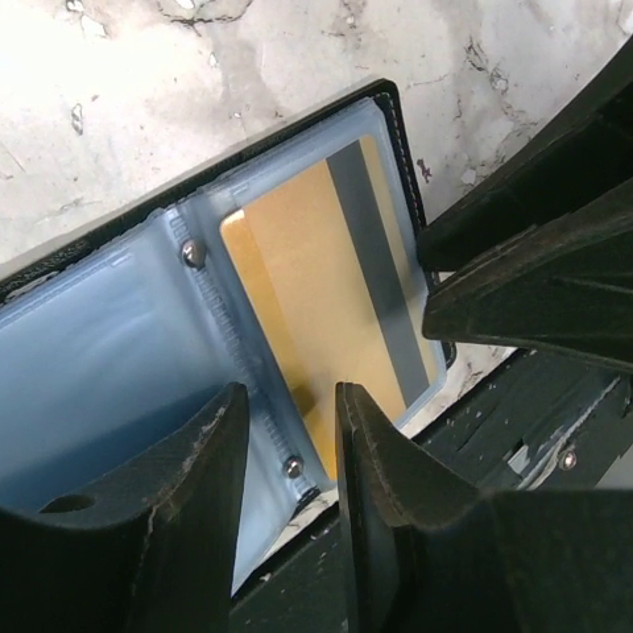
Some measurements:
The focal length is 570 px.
How far should you strafe to line up with the tan-gold credit card at column 318, row 251?
Answer:
0.7 centimetres to the right
Moving forward 7 centimetres along where it's aimed, does the hand stay short of the tan-gold credit card at column 318, row 251? Reply YES or NO.
Answer:
NO
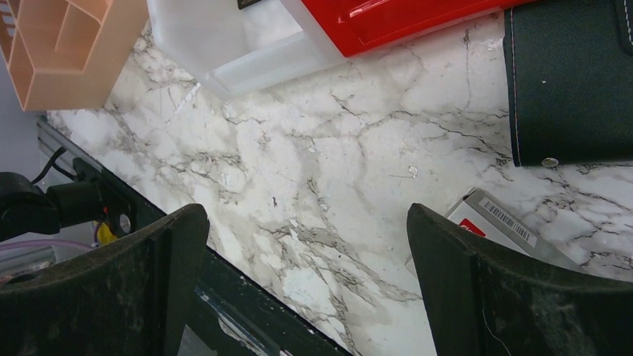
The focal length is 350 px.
How far should you strafe to line up with the black card holder at column 578, row 47?
Answer:
11.7 centimetres to the right
Moving forward 12 centimetres along where it's aimed, does the hand stay short of the black card holder at column 578, row 47? Reply YES or NO.
Answer:
NO
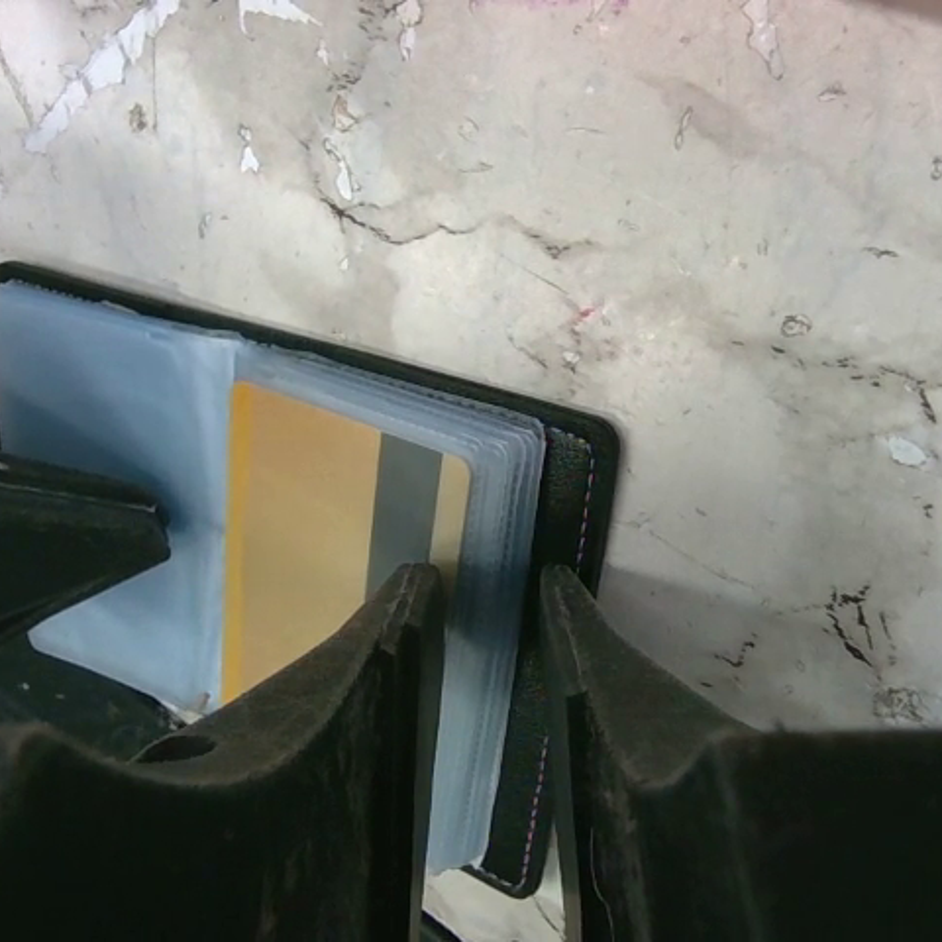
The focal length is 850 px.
How far should you strafe to line up with the tan-gold credit card at column 346, row 495?
Answer:
2.7 centimetres to the left
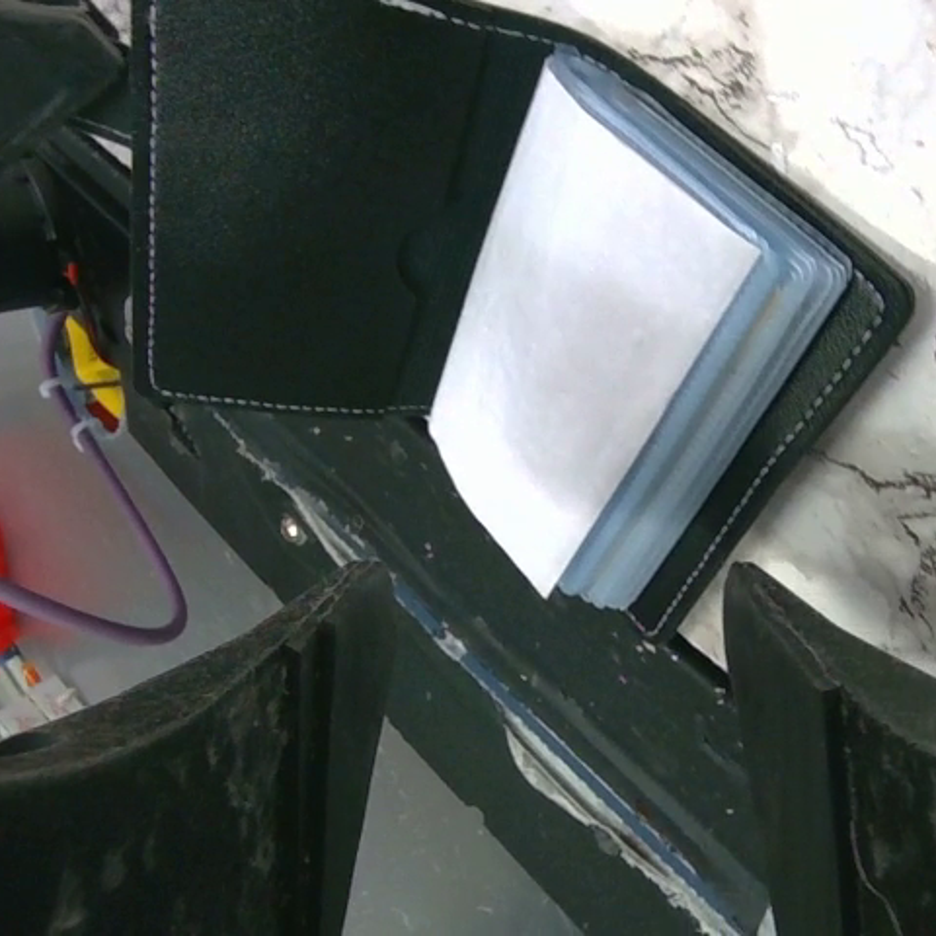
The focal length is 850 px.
How far should you strafe to line up with the card holder at column 336, row 108?
Answer:
4.1 centimetres to the left
